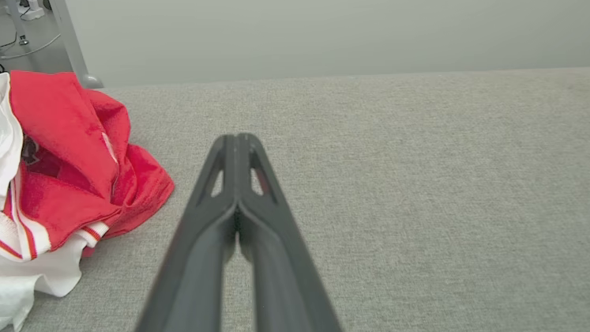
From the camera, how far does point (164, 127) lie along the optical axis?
0.370 m

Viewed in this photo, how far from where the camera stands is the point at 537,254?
11.18 inches

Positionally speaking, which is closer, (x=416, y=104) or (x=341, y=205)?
(x=341, y=205)

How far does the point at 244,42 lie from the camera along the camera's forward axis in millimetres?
662

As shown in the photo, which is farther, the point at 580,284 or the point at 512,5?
the point at 512,5

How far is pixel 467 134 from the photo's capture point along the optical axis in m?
0.376

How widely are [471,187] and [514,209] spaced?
0.030m

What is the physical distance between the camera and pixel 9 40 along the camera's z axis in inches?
54.68

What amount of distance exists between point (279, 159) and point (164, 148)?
10.7 centimetres

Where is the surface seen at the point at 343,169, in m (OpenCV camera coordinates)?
(0.039, 0.002, 0.334)

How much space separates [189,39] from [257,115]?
0.343m

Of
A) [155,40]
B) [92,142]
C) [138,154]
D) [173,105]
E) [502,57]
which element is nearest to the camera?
[92,142]

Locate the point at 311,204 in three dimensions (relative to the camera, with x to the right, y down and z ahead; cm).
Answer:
(1.1, 2.8, 30.4)

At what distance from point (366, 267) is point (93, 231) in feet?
0.581

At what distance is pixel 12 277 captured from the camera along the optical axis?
212 millimetres

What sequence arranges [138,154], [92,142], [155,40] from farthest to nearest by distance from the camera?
[155,40]
[138,154]
[92,142]

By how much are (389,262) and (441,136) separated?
151 mm

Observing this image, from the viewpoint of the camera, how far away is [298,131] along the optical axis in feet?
1.218

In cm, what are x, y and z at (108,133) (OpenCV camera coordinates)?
(-15.3, -2.5, 29.7)

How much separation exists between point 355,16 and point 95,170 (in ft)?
1.719

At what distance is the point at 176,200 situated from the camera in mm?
300

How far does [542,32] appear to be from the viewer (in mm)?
697

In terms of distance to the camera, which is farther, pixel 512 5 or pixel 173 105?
pixel 512 5
